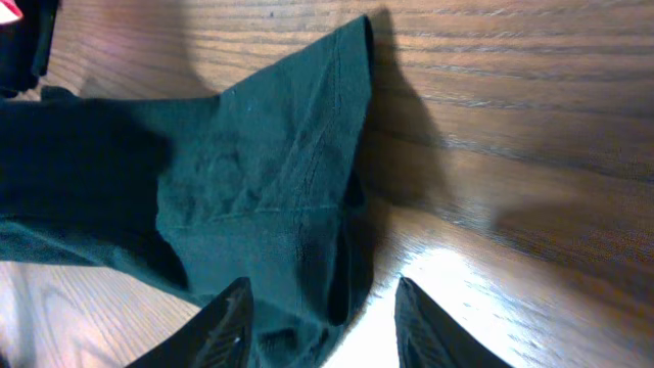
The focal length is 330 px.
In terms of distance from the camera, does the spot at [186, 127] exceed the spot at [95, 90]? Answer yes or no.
no

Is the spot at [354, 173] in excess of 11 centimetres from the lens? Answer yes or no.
yes

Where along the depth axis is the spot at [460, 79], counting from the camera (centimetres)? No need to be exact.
12

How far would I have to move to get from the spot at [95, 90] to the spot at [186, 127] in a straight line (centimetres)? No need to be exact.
17

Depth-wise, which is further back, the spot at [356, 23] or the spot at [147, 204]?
spot at [147, 204]

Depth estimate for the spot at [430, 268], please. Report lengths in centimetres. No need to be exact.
13

